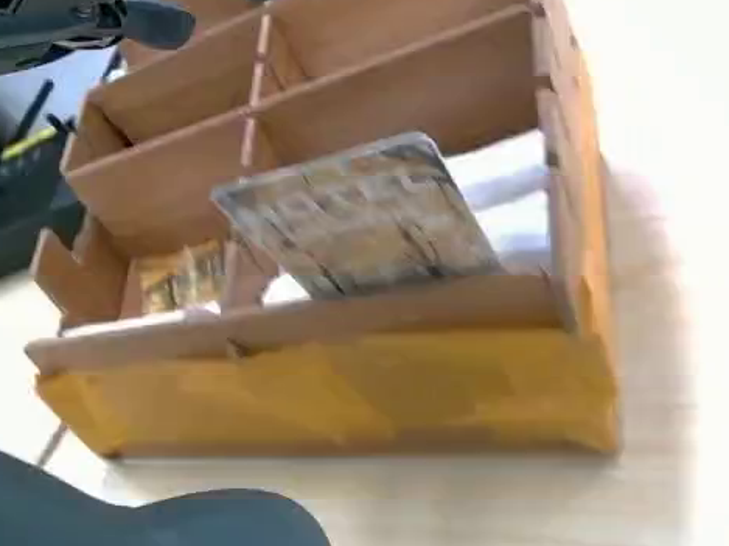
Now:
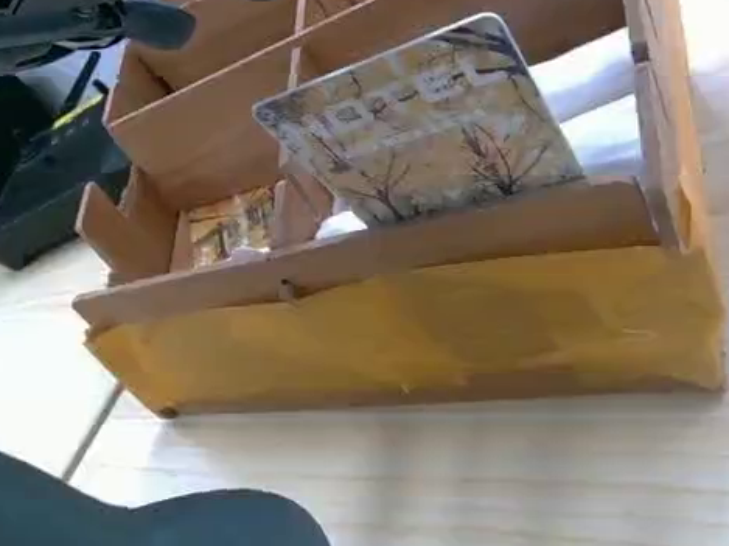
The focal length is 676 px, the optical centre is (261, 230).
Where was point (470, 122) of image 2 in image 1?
[403, 217]
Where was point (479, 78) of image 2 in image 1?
[412, 185]
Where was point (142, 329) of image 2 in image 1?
[91, 376]
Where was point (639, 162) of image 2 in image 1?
[548, 255]
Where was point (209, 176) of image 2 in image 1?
[161, 228]
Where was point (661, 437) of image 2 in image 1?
[562, 495]
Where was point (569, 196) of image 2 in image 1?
[487, 285]
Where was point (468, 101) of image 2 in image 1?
[403, 202]
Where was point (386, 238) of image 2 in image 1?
[327, 309]
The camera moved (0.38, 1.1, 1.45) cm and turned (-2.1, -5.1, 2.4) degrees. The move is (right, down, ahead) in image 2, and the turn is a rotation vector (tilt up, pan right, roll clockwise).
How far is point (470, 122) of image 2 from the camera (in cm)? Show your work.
Match in image 1: (403, 217)
Lens distortion: small
Without the rotation = (403, 217) rotated by (2.1, 5.1, -2.4) degrees = (466, 184)
Shift in y = 184 - 122 = 62 px
Pixels from centre = 184 - 230 = -46 px
Depth = (focal length × move down - pixels from centre × move ahead) / shift = (676 × 1.1 - (-46) × 1.45) / 62 = (743.6 - (-66.7)) / 62 = 810.3 / 62 = 13.1 cm
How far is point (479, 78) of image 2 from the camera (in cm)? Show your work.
Match in image 1: (412, 185)
Lens distortion: small
Without the rotation = (412, 185) rotated by (2.1, 5.1, -2.4) degrees = (475, 151)
Shift in y = 151 - 78 = 73 px
Pixels from centre = 151 - 230 = -79 px
Depth = (focal length × move down - pixels from centre × move ahead) / shift = (676 × 1.1 - (-79) × 1.45) / 73 = (743.6 - (-114.55)) / 73 = 858.15 / 73 = 11.8 cm
